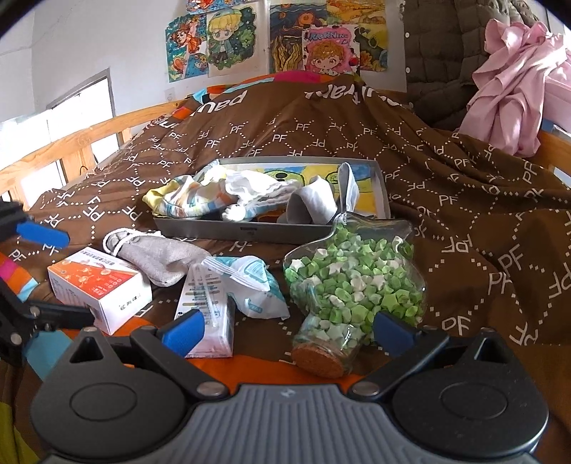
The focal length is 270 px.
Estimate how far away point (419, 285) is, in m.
0.203
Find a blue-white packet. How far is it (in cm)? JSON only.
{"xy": [246, 279], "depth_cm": 22.5}
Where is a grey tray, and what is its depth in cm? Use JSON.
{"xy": [244, 231], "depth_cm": 35.1}
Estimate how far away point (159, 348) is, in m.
0.070
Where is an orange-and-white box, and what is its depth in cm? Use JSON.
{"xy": [92, 279], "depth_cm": 22.5}
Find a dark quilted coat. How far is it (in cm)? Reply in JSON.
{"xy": [445, 89], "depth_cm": 55.5}
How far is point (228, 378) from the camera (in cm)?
20.3
